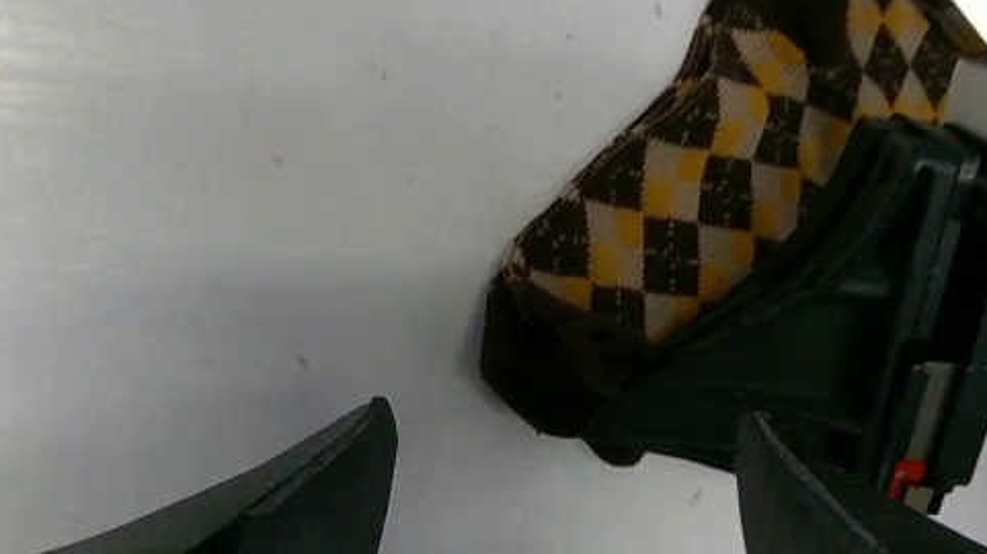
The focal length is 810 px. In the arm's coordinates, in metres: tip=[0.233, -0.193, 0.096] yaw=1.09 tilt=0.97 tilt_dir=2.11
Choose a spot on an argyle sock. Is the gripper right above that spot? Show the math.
Argyle sock: at (811, 44)
Where the gripper would land: (384, 368)
Gap right in the picture: about 0.145 m
Gap up in the picture: about 0.104 m
Picture right, in the arm's axes = (cos(yaw), sin(yaw)) = (cos(1.09), sin(1.09)) = (0.462, 0.887)
Picture up, in the arm's axes = (-sin(yaw), cos(yaw)) = (-0.887, 0.462)
Move = gap right * picture right + gap up * picture up = 0.145 * (0.462, 0.887) + 0.104 * (-0.887, 0.462) = (-0.025, 0.177) m
Target = tip + move = (0.233, -0.193) + (-0.025, 0.177) = (0.208, -0.016) m
Length of the move = sqrt((-0.025)^2 + 0.177^2) = 0.179 m
Lined up (within 0.02 m)? 0.179 >= 0.02, so no
